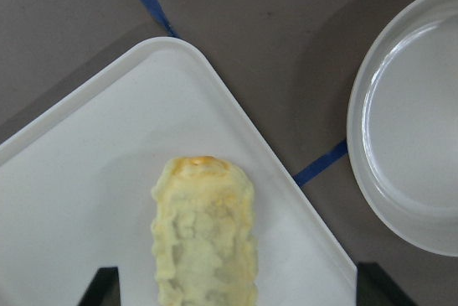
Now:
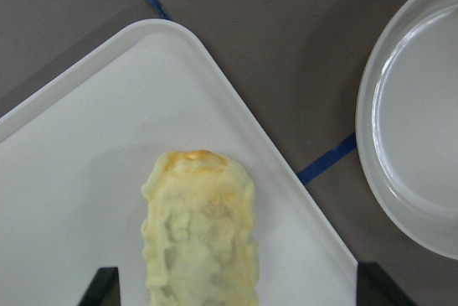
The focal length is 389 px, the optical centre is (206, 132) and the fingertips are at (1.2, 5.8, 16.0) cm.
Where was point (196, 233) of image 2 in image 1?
[201, 231]
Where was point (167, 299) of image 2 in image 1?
[174, 291]
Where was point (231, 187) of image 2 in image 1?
[232, 189]
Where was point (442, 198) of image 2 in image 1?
[427, 198]
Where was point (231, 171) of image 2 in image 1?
[232, 175]
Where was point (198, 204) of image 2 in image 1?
[202, 205]
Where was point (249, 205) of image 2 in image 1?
[249, 206]
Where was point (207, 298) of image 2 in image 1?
[210, 290]
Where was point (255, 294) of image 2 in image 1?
[255, 287]
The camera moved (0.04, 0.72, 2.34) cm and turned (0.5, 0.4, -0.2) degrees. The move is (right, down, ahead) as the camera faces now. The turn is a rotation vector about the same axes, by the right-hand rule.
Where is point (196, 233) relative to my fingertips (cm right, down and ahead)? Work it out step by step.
Match in image 1: (201, 231)
Lens distortion: small
Without the rotation = (201, 231) rotated by (-0.5, -0.4, 0.2) degrees = (198, 235)
Shift in x = 198 - 196 = 2 px, too small to triangulate
Depth by eye ≈ 22.1 cm
Right of the camera = (x - centre x) · depth / focal length = (196 - 206) · 22.1 / 389 = -0.6 cm
Down from the camera = (y - centre y) · depth / focal length = (233 - 132) · 22.1 / 389 = 5.7 cm
From the fingertips = (right, down, depth) - fingertips = (-0.6, 5.7, 22.1) - (1.2, 5.8, 16.0) = (-1.8, -0.1, 6.1) cm
Between the fingers? no
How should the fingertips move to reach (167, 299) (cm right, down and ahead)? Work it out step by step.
Match in image 1: (174, 291)
Lens distortion: small
Without the rotation = (174, 291) rotated by (-0.5, -0.4, 0.2) degrees = (171, 295)
Shift in x = 171 - 167 = 4 px, too small to triangulate
Depth by eye ≈ 22.4 cm
Right of the camera = (x - centre x) · depth / focal length = (167 - 206) · 22.4 / 389 = -2.2 cm
Down from the camera = (y - centre y) · depth / focal length = (299 - 132) · 22.4 / 389 = 9.6 cm
From the fingertips = (right, down, depth) - fingertips = (-2.2, 9.6, 22.4) - (1.2, 5.8, 16.0) = (-3.4, 3.8, 6.4) cm
Between the fingers? no
